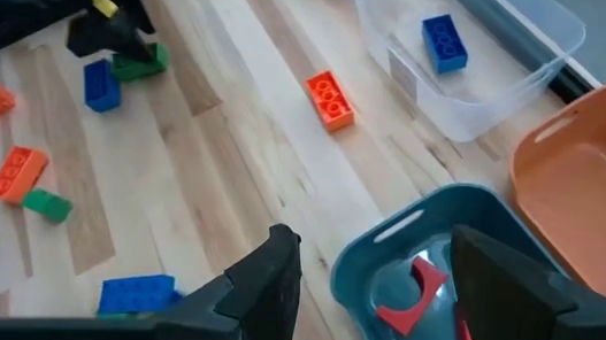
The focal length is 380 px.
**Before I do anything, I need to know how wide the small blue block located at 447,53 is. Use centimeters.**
3.8 cm

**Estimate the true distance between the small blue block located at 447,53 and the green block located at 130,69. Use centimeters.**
38.8 cm

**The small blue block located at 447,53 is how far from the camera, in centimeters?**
40.1 cm

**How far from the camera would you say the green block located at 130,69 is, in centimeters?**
47.3 cm

